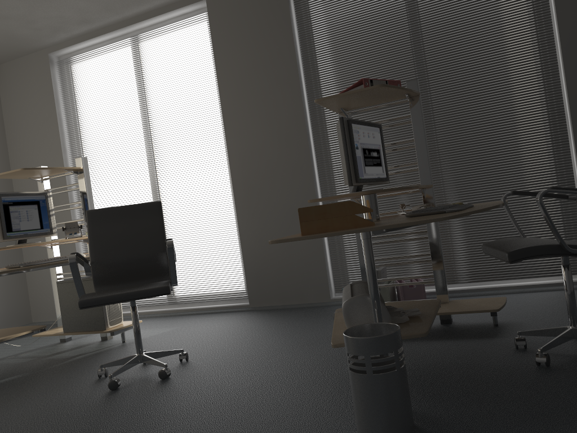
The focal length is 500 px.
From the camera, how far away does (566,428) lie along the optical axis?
1.65 m

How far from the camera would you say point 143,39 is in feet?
16.4

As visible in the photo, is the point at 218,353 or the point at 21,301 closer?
the point at 218,353

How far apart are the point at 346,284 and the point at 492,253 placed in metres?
2.06

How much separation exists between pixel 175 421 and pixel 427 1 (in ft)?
11.7

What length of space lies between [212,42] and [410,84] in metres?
2.23

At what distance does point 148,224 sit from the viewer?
10.8 ft

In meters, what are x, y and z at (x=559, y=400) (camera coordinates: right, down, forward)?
(1.01, 0.68, 1.86)

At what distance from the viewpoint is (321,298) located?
14.4ft

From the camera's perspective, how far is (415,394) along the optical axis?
2112 mm

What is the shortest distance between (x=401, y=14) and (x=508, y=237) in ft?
6.47

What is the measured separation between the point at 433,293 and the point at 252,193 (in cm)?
180

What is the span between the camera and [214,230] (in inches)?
190

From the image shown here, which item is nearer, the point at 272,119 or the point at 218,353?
the point at 218,353

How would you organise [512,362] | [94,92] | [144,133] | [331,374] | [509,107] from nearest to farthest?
[512,362]
[331,374]
[509,107]
[144,133]
[94,92]

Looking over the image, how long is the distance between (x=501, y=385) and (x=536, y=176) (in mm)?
2201

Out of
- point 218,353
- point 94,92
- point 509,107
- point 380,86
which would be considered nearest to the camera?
point 380,86

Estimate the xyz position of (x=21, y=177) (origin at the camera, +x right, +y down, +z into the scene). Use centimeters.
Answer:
(-225, -33, 421)

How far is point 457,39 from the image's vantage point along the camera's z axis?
12.9 feet

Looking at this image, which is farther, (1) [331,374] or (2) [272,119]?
(2) [272,119]

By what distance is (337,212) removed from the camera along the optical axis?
2.08 meters

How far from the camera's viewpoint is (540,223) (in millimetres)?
3772

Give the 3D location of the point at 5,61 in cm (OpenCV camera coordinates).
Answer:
(-318, -174, 561)
